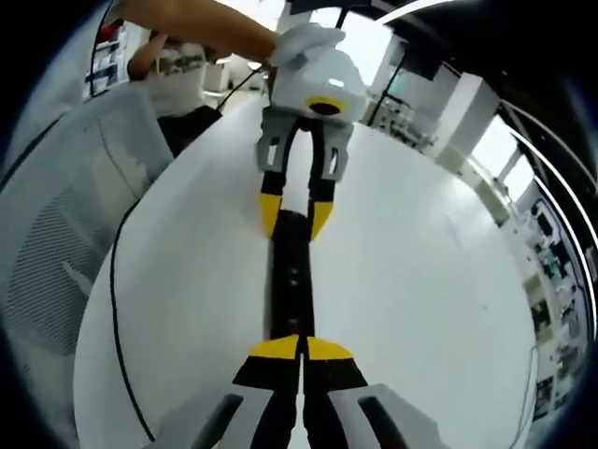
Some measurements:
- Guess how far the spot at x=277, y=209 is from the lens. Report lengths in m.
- That's 0.197 metres.
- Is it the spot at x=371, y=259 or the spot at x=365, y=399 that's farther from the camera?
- The spot at x=371, y=259 is more distant.
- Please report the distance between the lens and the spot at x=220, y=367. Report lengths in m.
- The camera is 0.130 metres from the spot at x=220, y=367.
